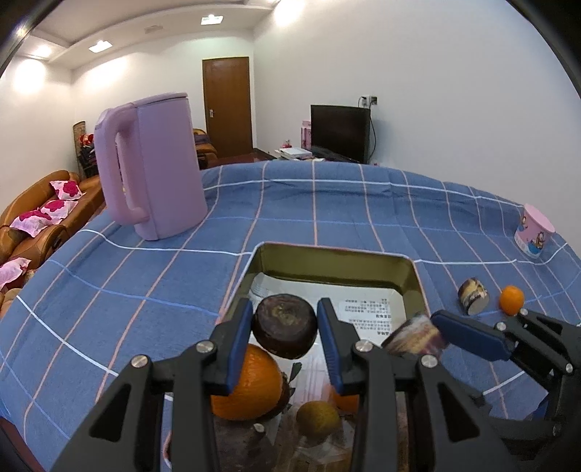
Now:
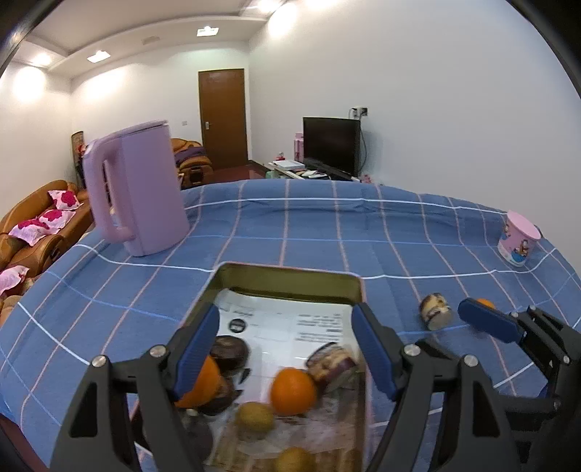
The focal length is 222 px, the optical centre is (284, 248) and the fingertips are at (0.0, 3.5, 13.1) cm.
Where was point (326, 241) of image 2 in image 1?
[358, 225]
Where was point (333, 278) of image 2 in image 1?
[382, 259]
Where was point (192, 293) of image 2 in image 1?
[220, 279]
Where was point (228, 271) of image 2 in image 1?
[266, 252]
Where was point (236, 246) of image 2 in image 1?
[264, 228]
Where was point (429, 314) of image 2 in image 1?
[470, 298]
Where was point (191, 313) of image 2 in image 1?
[233, 299]
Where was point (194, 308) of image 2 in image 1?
[235, 293]
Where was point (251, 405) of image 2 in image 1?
[312, 404]
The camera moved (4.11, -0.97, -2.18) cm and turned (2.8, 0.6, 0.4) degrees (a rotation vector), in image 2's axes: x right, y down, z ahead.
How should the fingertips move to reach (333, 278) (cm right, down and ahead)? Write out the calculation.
Same point in image 1: (382, 259)
Lens distortion: too large to triangulate
Depth by eye ≈ 21.4 cm
Right of the camera ≈ 4.9 cm
Down from the camera ≈ 2.9 cm
From the fingertips = (right, down, depth) - fingertips = (4.9, 2.9, 21.4) - (0.0, 3.5, 13.1) = (4.9, -0.6, 8.3) cm
If I closed now, would that point be between the fingertips? no
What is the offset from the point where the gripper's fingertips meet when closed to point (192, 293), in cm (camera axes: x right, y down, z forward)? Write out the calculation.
Same point in image 1: (220, 279)
Lens distortion: too large to triangulate
Depth by eye ≈ 25.0 cm
Right of the camera ≈ -11.1 cm
Down from the camera ≈ 5.5 cm
From the fingertips = (right, down, depth) - fingertips = (-11.1, 5.5, 25.0) - (0.0, 3.5, 13.1) = (-11.1, 2.0, 11.9) cm
If I closed now, would that point be between the fingertips? no
